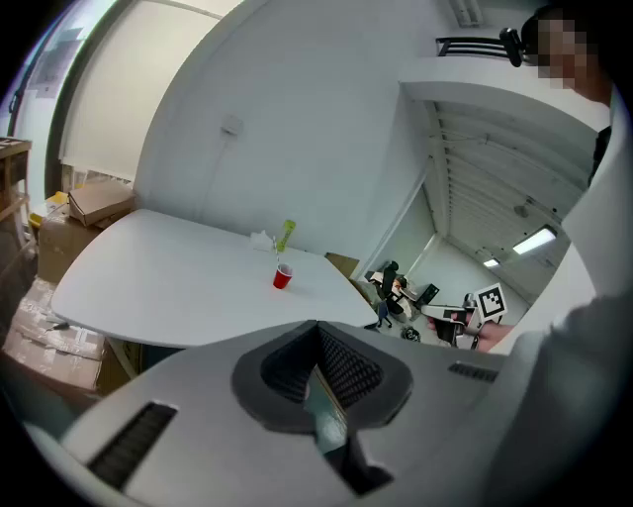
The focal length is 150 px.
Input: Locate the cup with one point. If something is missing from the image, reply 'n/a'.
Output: x=283, y=278
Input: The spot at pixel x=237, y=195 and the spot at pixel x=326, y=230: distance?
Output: 0.725 meters
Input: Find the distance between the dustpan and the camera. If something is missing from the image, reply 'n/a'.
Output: n/a
